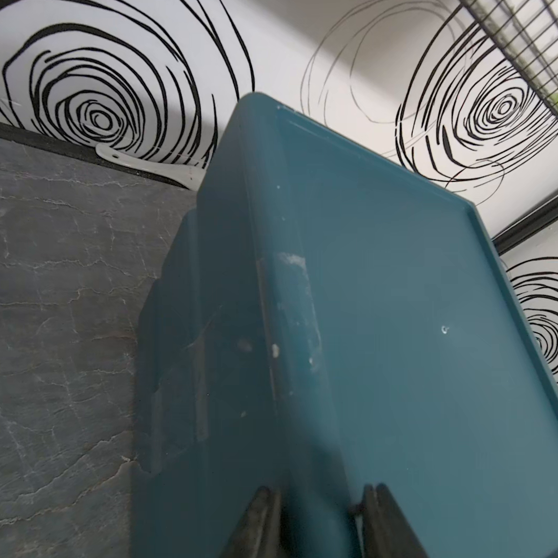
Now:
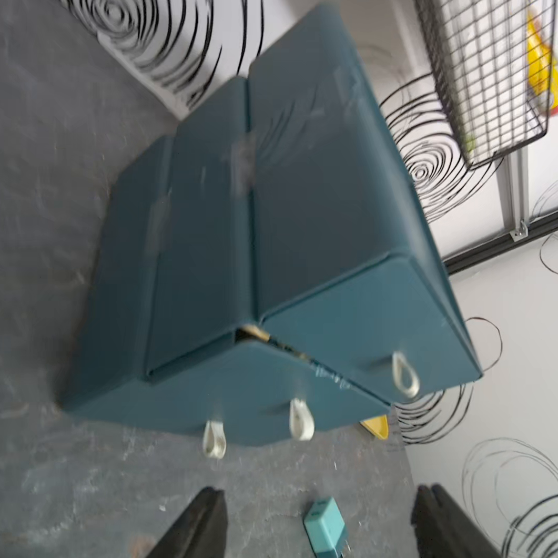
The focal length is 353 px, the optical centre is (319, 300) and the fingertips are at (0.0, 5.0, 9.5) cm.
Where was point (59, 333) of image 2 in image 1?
[116, 534]
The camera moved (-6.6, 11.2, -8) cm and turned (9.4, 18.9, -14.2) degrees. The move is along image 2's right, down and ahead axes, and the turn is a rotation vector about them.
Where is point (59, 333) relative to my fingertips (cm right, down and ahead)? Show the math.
Same point in image 1: (116, 534)
Lens distortion: small
Without the rotation = (116, 534) rotated by (-9.4, -18.9, 14.2) degrees = (-246, 636)
Parallax in x = -246 - 59 = -305 px
Pixels from centre = -246 - 319 = -565 px
Depth = (focal length × move right - pixels from centre × move ahead) / parallax = (353 × (-6.6) - (-565) × (-8)) / (-305) = (-2329.8 - 4520) / (-305) = -6849.8 / (-305) = 22.5 cm
Right of the camera = (x - centre x) × depth / focal length = (59 - 319) × 22.5 / 353 = -16.6 cm
Down from the camera = (y - centre y) × depth / focal length = (333 - 300) × 22.5 / 353 = 2.1 cm
From the fingertips = (right, down, depth) - fingertips = (-16.6, 2.1, 22.5) - (0.0, 5.0, 9.5) = (-16.6, -2.9, 13.0) cm
Between the fingers? no
